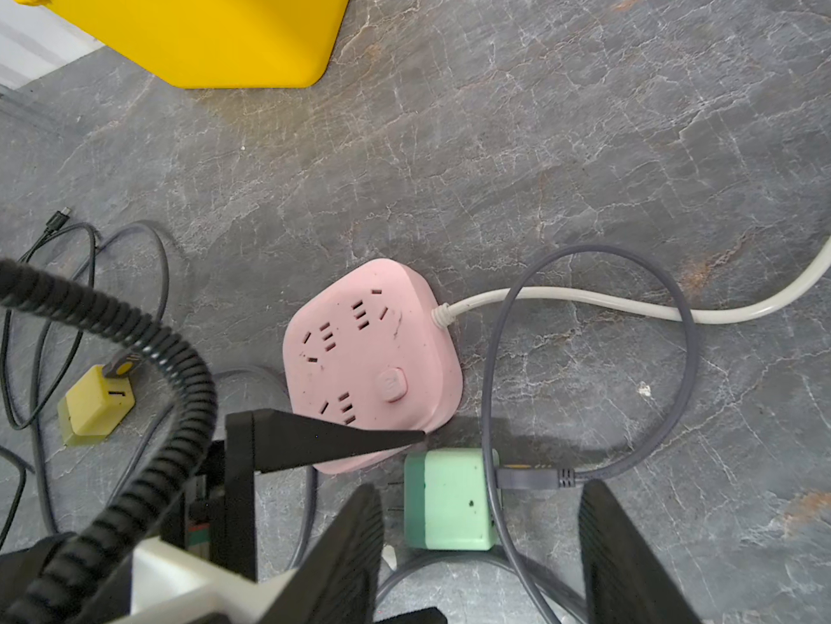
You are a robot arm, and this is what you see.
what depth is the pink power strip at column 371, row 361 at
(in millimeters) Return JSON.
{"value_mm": 238}
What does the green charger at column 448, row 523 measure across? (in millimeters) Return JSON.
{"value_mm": 42}
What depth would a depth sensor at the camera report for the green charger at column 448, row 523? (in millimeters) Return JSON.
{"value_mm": 206}
